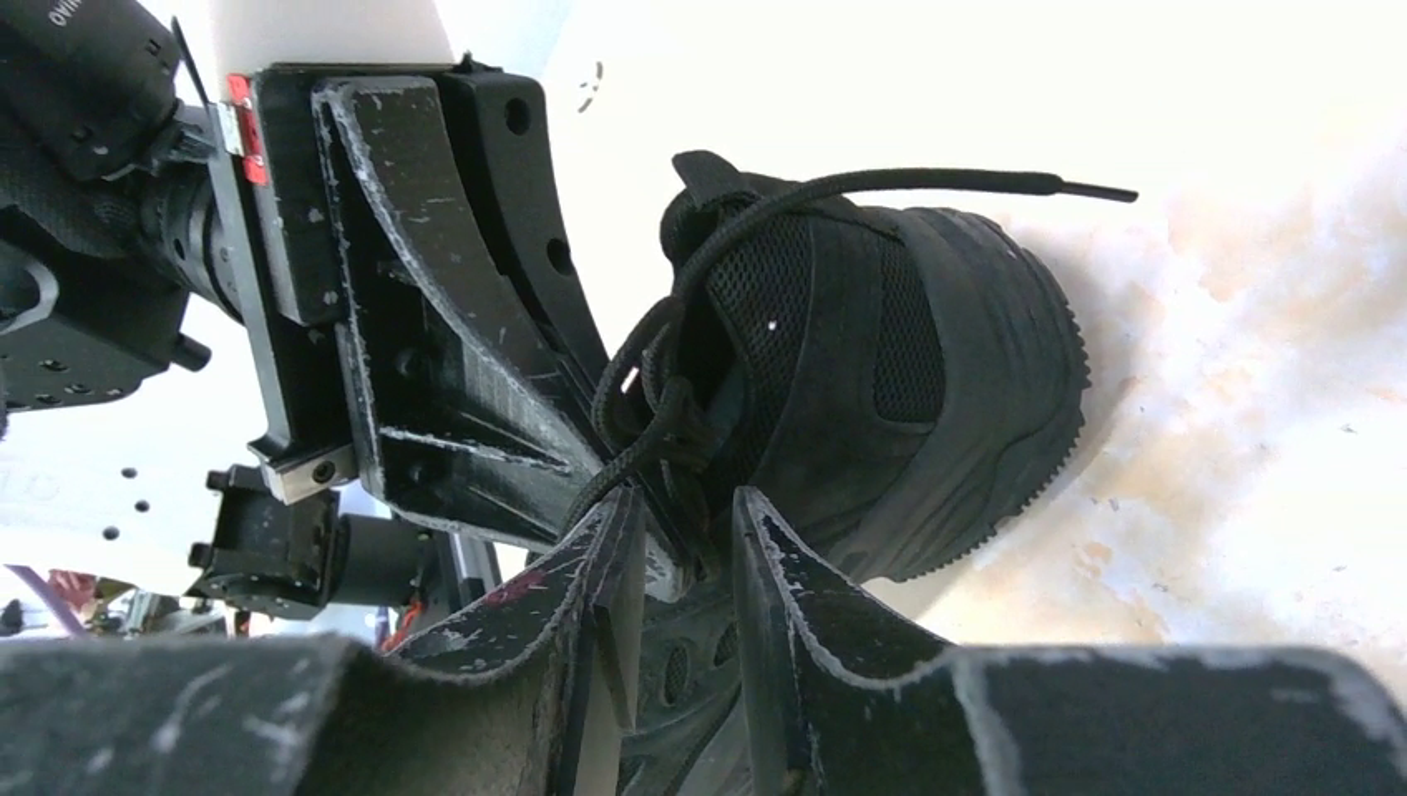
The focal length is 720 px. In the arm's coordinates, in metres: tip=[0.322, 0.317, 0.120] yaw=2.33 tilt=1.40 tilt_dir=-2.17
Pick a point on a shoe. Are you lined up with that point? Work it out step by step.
Shoe: at (851, 360)
Spot straight below the gripper: (886, 552)
Offset right in the image ≈ 0.028 m, after correcting for the viewing angle (in raw pixels, the point is left of the landing spot)
Offset up in the image ≈ 0.031 m
Image right, in the arm's axes = (cos(yaw), sin(yaw)) = (cos(2.33), sin(2.33)) = (-0.688, 0.725)
Image up, in the arm's axes = (-sin(yaw), cos(yaw)) = (-0.725, -0.688)
Move = offset right · image right + offset up · image up = 0.028 · (-0.688, 0.725) + 0.031 · (-0.725, -0.688) = (-0.042, -0.001) m
New position = tip + move = (0.322, 0.317) + (-0.042, -0.001) = (0.280, 0.316) m
Length of the move = √((-0.042)² + (-0.001)²) = 0.042 m
Lined up (within 0.02 m)? 0.042 ≥ 0.02, so no
